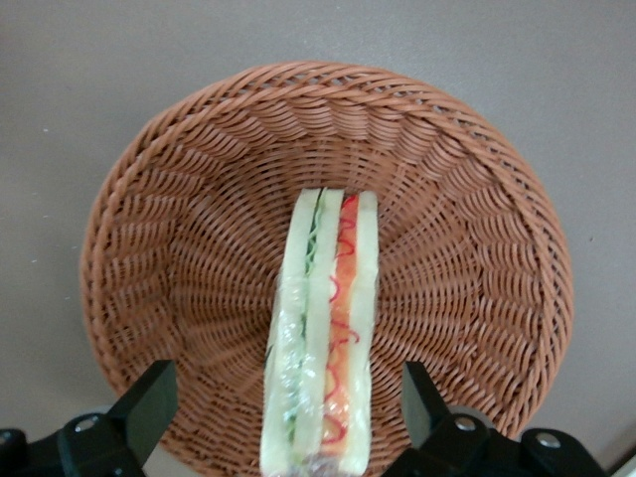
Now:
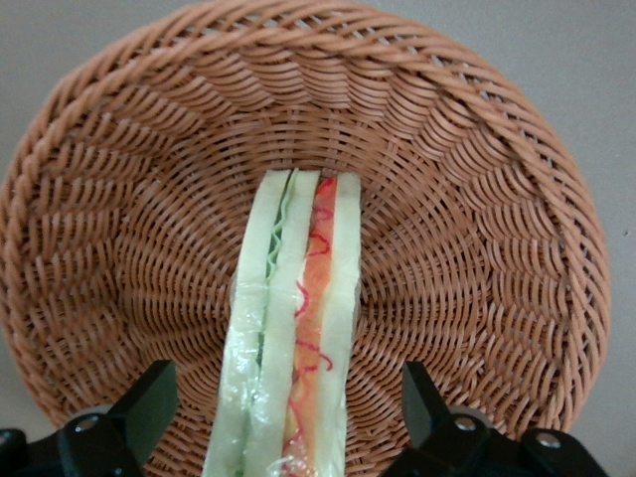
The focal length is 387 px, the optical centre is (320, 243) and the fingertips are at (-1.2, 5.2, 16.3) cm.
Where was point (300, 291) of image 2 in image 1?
[333, 283]
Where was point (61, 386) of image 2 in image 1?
[126, 366]
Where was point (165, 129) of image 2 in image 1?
[219, 156]
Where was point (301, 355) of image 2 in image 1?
[335, 331]
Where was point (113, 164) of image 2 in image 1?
[177, 183]
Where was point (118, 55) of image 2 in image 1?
[196, 102]
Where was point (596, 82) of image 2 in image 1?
[563, 119]
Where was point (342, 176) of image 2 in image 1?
[362, 194]
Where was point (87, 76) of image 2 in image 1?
[171, 117]
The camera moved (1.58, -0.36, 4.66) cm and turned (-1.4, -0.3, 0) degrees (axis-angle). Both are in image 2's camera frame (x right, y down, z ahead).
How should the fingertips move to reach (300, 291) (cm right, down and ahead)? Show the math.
Match in image 1: (333, 283)
Lens distortion: small
Corrected for the turn = (333, 283) rotated by (1.4, 0.3, 0) degrees = (335, 273)
Parallax in x = 335 - 300 = 35 px
Pixels from centre = 335 - 320 = 15 px
Depth = (focal length * move right - pixels from centre * move ahead) / parallax = (387 * 1.58 - 15 * 4.66) / 35 = (611.46 - 69.9) / 35 = 541.56 / 35 = 15.5 cm
Right of the camera = (x - centre x) * depth / focal length = (300 - 320) * 15.5 / 387 = -0.8 cm
Down from the camera = (y - centre y) * depth / focal length = (291 - 243) * 15.5 / 387 = 1.9 cm
Offset = (right, down, depth) - fingertips = (-0.8, 1.9, 15.5) - (-1.2, 5.2, 16.3) = (0.4, -3.3, -0.8) cm
Between the fingers? no
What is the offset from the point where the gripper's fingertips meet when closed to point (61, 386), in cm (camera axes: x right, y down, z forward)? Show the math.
Match in image 1: (126, 366)
Lens distortion: small
Corrected for the turn = (126, 366) rotated by (1.4, 0.3, 0) degrees = (130, 355)
Parallax in x = 130 - 61 = 69 px
Pixels from centre = 130 - 320 = -190 px
Depth = (focal length * move right - pixels from centre * move ahead) / parallax = (387 * 1.58 - (-190) * 4.66) / 69 = (611.46 - (-885.4)) / 69 = 1496.86 / 69 = 21.7 cm
Right of the camera ~ -14.7 cm
Down from the camera ~ 8.1 cm
Offset = (right, down, depth) - fingertips = (-14.7, 8.1, 21.7) - (-1.2, 5.2, 16.3) = (-13.5, 2.9, 5.4) cm
Between the fingers? no
